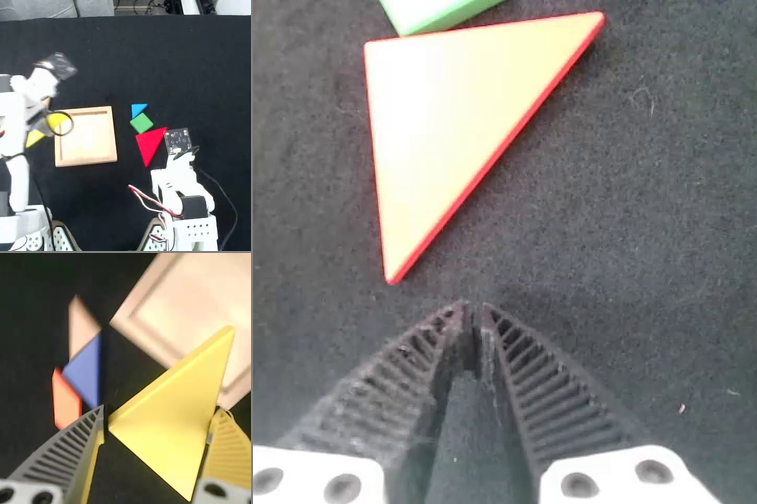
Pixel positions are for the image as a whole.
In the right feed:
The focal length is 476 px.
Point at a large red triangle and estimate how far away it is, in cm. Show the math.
Position in the image: (459, 115)
Endpoints: (365, 44), (502, 153)
Size in the image = sqrt((502 - 365)**2 + (153 - 44)**2) = 175 px
Real size ~ 4.9 cm
Distance from the camera = focal length * real size / size in the image = 476 * 4.9 / 175 = 13.3 cm
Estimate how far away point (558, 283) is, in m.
0.14
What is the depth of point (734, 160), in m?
0.14
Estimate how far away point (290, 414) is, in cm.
13.9
